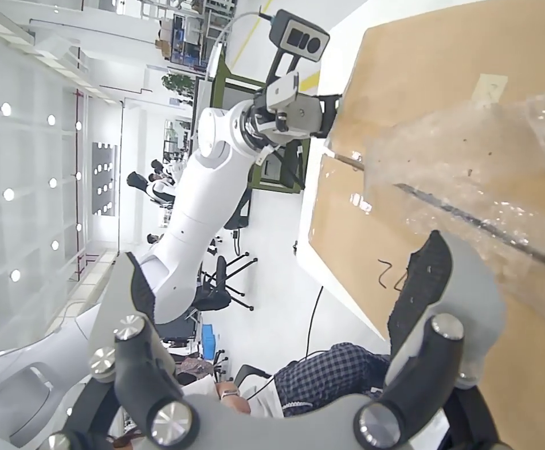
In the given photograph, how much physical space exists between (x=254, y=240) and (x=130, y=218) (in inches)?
151.84

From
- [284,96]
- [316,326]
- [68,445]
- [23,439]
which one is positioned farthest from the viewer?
[316,326]

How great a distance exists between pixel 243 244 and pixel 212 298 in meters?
0.857

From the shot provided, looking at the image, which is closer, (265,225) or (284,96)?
(284,96)

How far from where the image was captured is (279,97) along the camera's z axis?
25.6cm

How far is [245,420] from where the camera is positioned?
0.058 m

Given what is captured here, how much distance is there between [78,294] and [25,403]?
6.676m

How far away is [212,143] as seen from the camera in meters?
0.416

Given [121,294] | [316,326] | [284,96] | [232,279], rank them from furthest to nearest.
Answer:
[232,279]
[316,326]
[284,96]
[121,294]

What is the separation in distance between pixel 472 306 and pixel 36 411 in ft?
1.801

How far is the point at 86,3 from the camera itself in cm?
504.9

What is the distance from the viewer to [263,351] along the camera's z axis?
106.88 inches

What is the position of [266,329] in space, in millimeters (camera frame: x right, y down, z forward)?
(-95, 1059, 2719)

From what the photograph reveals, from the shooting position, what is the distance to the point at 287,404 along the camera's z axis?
34.20 inches

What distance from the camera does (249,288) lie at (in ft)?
10.908

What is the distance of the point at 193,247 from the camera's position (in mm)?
449

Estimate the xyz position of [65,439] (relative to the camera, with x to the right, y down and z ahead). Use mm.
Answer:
(-50, 51, 61)

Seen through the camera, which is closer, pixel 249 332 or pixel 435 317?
pixel 435 317

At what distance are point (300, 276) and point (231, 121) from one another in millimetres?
1917

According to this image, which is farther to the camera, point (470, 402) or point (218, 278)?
point (218, 278)

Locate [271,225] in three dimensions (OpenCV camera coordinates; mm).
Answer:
(-47, 13, 2873)

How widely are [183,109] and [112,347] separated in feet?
20.728

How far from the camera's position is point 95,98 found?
5.699 metres
